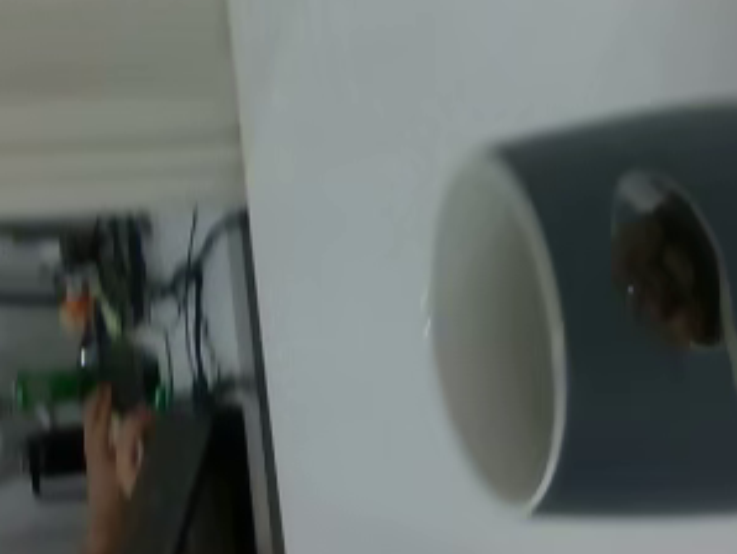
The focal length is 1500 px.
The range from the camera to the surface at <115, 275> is 75.3 inches.
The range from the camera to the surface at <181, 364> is 63.4 inches.
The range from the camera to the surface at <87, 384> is 91.2 inches.
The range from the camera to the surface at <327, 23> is 28.2 inches.
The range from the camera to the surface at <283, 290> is 33.9 inches.
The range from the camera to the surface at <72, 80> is 35.4 inches.
